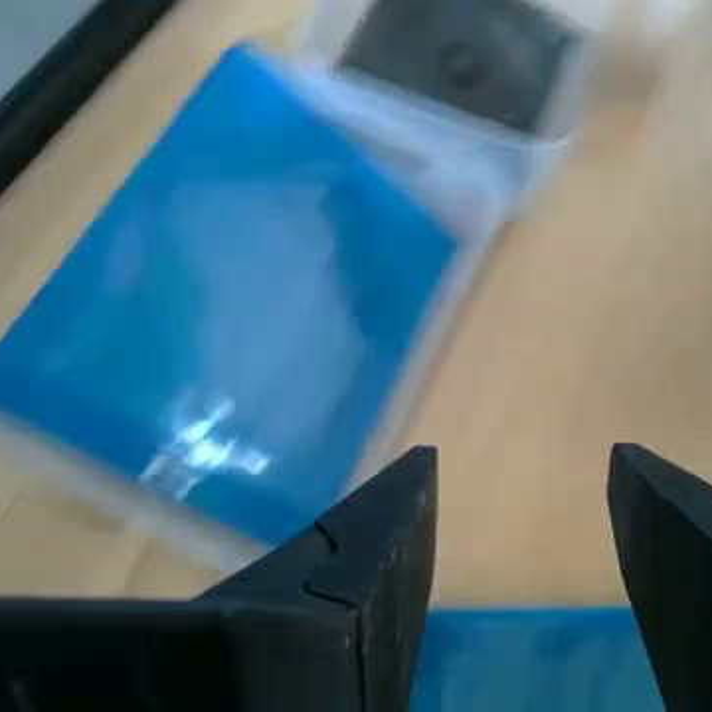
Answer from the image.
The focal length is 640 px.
Prompt: Looking at the blue case located at <200, 355>, how wide is it (m)?
Response: 0.13 m

Prompt: distance from camera to the blue case located at <200, 355> (m)?
Response: 0.24 m

